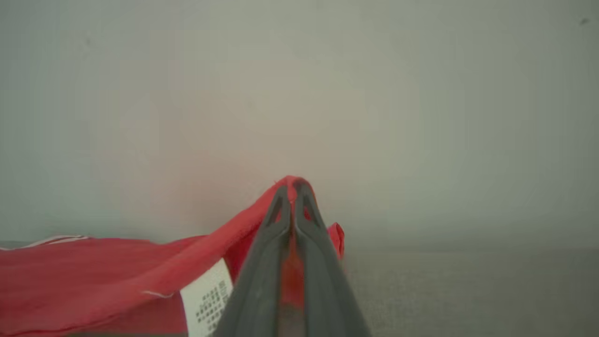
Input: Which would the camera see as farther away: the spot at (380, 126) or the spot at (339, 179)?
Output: The spot at (339, 179)
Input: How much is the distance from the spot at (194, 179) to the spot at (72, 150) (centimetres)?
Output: 23.0 centimetres
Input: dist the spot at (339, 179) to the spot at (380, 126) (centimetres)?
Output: 9.5 centimetres
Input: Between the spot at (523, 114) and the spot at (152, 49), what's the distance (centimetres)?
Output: 48.0 centimetres
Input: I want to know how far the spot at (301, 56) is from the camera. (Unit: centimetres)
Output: 27.5 centimetres
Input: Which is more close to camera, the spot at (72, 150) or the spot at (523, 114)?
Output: The spot at (523, 114)
